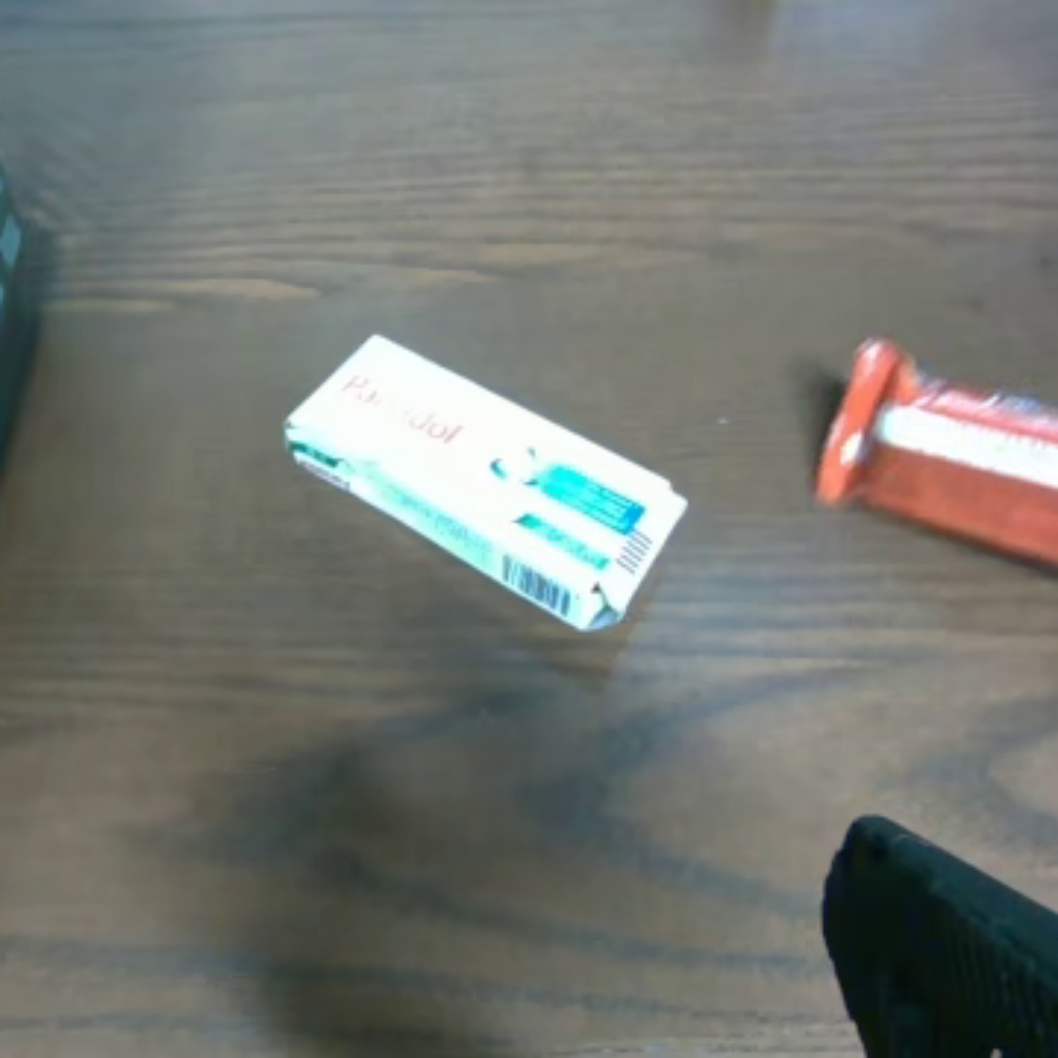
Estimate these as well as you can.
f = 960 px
**Question:** Determine the physical width of the white carton.
**Answer:** 0.051 m

